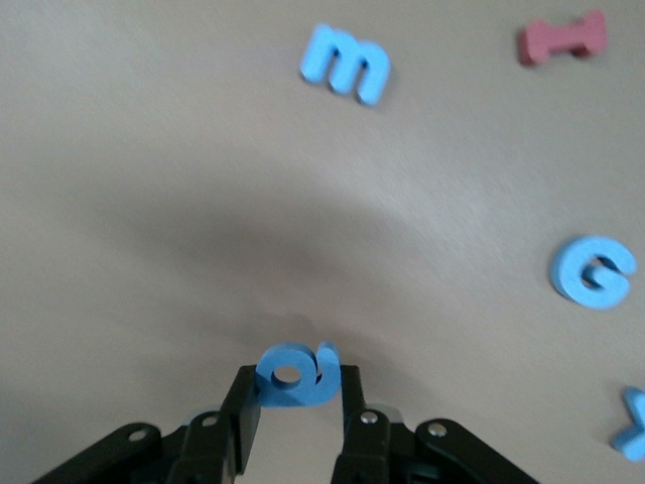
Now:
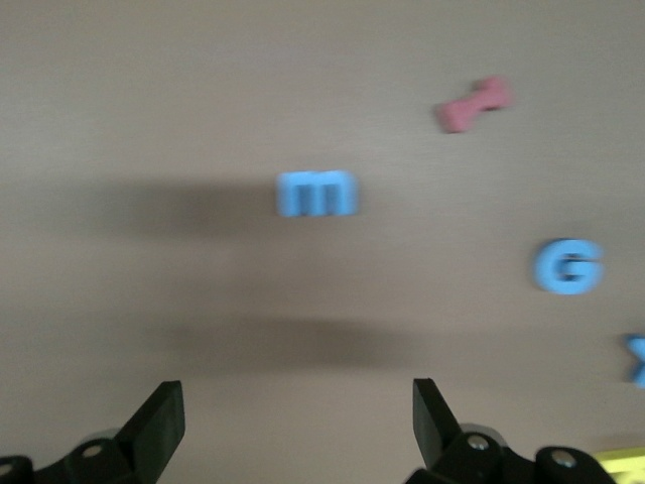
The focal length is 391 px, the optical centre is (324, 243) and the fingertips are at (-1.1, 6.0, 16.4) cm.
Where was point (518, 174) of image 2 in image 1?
[578, 142]
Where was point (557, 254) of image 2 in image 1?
[588, 252]
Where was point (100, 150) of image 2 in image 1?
out of view
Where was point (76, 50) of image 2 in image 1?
out of view
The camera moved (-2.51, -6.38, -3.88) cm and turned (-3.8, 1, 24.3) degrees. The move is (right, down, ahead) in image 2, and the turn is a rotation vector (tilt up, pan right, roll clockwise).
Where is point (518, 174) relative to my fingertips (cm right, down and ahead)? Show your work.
Same point in image 1: (578, 142)
Lens distortion: small
Corrected for the turn = (578, 142) rotated by (3.8, -1, -24.3) degrees = (505, 19)
Parallax in y = 19 - 174 = -155 px
Pixels from centre = 19 - 243 = -224 px
Depth = (focal length * move down - pixels from centre * move ahead) / parallax = (391 * (-6.38) - (-224) * (-3.88)) / (-155) = (-2494.58 - 869.12) / (-155) = -3363.7 / (-155) = 21.7 cm
Right of the camera = (x - centre x) * depth / focal length = (518 - 324) * 21.7 / 391 = 10.8 cm
Down from the camera = (y - centre y) * depth / focal length = (174 - 243) * 21.7 / 391 = -3.8 cm
Offset = (right, down, depth) - fingertips = (10.8, -3.8, 21.7) - (-1.1, 6.0, 16.4) = (11.9, -9.8, 5.3) cm
Would closing now pinch that exact spot? no
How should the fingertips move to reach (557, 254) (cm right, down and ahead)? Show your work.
Same point in image 1: (588, 252)
Lens distortion: small
Corrected for the turn = (588, 252) rotated by (3.8, -1, -24.3) degrees = (556, 119)
Parallax in y = 119 - 254 = -135 px
Pixels from centre = 119 - 243 = -124 px
Depth = (focal length * move down - pixels from centre * move ahead) / parallax = (391 * (-6.38) - (-124) * (-3.88)) / (-135) = (-2494.58 - 481.12) / (-135) = -2975.7 / (-135) = 22.0 cm
Right of the camera = (x - centre x) * depth / focal length = (557 - 324) * 22.0 / 391 = 13.1 cm
Down from the camera = (y - centre y) * depth / focal length = (254 - 243) * 22.0 / 391 = 0.6 cm
Offset = (right, down, depth) - fingertips = (13.1, 0.6, 22.0) - (-1.1, 6.0, 16.4) = (14.2, -5.4, 5.6) cm
Would closing now pinch that exact spot? no
